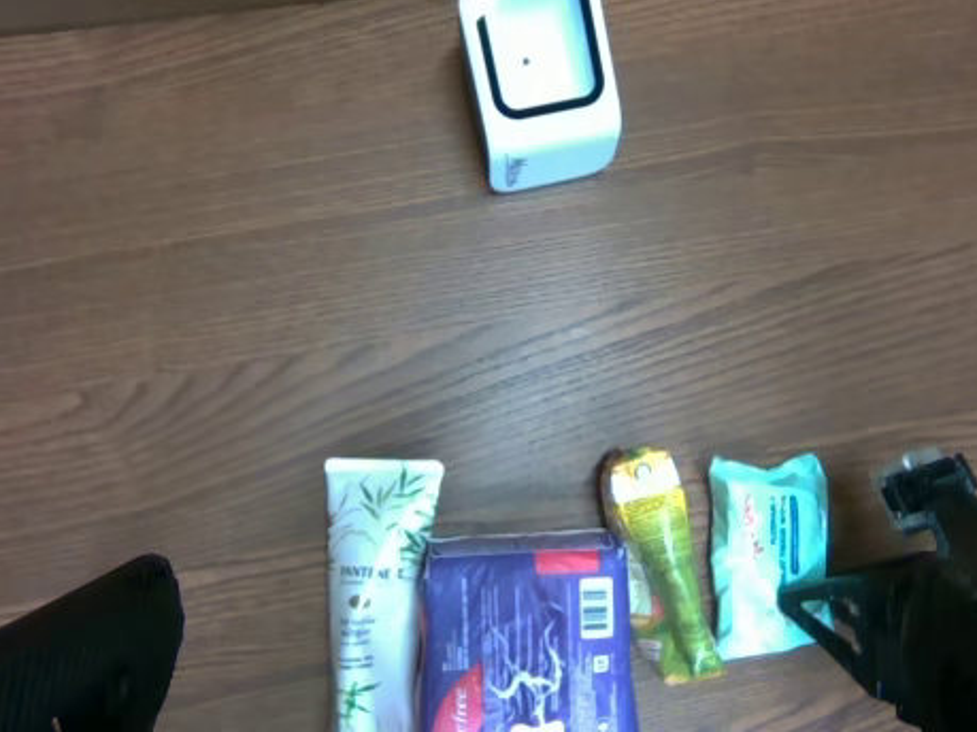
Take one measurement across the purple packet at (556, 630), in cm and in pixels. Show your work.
True span ≈ 11.6 cm
Edge pixels: (426, 630), (628, 630)
Span in pixels = 628 - 426 = 202 px
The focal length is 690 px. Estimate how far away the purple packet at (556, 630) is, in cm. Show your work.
Distance from the camera = focal length * true span / span in pixels = 690 * 11.6 / 202 = 39.6 cm
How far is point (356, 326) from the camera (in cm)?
46.5
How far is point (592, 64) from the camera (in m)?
0.435
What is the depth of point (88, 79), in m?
0.475
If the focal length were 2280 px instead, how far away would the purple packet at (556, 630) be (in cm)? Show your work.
Distance from the camera = focal length * true span / span in pixels = 2280 * 11.6 / 202 = 130.9 cm
